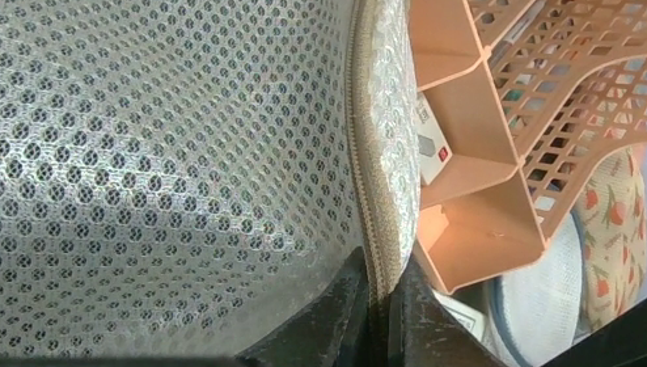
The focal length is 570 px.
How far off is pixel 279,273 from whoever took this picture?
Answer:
5.7in from the camera.
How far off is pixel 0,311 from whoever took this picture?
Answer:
5.6in from the camera.
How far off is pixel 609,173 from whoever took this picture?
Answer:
20.2in from the camera.
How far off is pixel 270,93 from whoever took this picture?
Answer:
6.4in from the camera.
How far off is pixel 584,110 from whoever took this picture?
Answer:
18.5in from the camera.
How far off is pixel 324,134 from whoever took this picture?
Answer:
6.0in from the camera.
